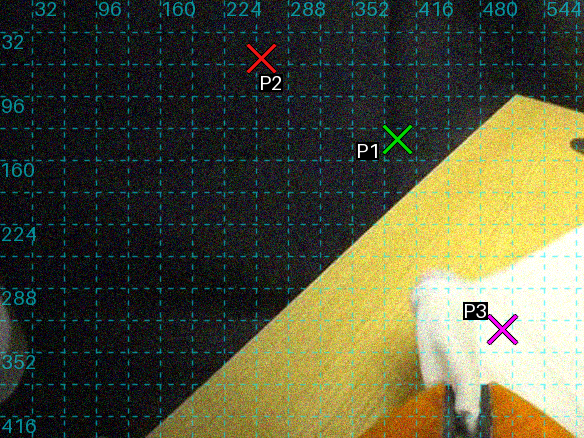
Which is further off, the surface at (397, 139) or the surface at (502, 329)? the surface at (397, 139)
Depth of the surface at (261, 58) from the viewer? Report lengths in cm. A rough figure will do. about 61 cm
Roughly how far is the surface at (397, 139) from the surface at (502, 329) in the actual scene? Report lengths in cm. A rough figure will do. about 64 cm
